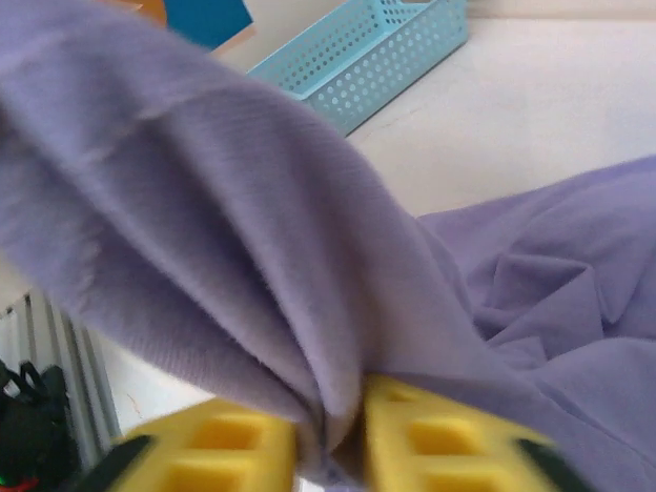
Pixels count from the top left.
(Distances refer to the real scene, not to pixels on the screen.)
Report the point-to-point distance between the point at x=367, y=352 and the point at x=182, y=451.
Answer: 0.039 metres
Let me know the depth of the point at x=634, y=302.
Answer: Its depth is about 0.248 metres.
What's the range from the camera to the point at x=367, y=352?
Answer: Looks like 0.085 metres.
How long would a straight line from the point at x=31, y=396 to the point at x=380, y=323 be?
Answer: About 0.502 metres.
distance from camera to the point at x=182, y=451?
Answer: Roughly 0.061 metres from the viewpoint.
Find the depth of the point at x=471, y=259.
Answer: I'd estimate 0.307 metres.
